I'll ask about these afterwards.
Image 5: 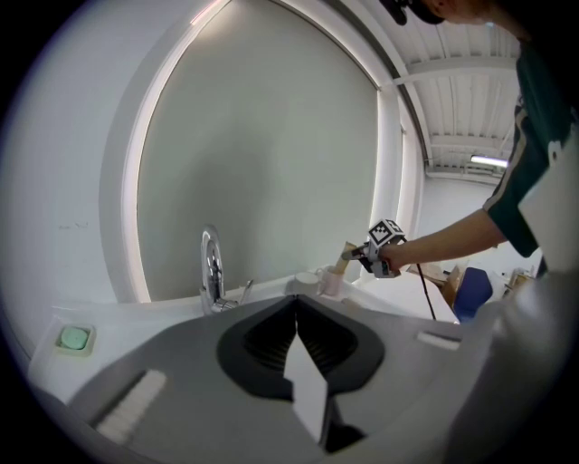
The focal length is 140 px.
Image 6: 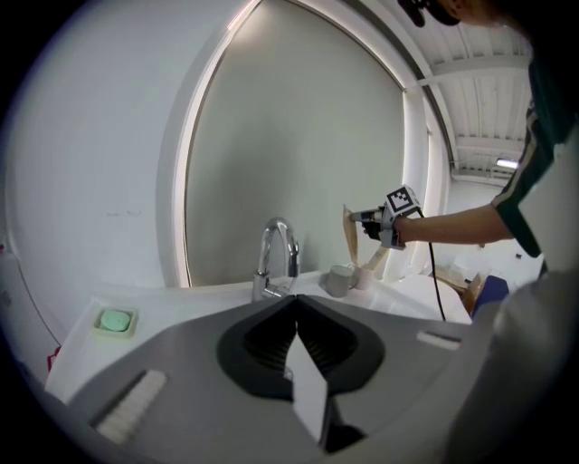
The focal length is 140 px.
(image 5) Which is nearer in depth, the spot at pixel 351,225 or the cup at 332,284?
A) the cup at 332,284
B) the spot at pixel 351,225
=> A
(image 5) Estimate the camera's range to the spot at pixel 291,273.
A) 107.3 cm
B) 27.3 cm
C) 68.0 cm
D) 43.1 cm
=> C
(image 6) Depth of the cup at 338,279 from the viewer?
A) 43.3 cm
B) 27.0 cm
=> A
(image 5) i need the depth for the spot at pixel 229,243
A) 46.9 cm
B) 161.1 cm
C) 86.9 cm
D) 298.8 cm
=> A
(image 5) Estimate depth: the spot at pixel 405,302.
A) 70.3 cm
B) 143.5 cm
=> A
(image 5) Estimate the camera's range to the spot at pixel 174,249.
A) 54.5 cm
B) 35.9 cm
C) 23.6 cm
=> B
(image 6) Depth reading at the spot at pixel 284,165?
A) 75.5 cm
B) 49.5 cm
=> B
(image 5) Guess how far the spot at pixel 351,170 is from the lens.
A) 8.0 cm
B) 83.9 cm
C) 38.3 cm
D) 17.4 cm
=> B
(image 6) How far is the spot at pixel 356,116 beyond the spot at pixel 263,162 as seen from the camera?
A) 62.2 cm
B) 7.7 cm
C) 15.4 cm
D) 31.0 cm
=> C
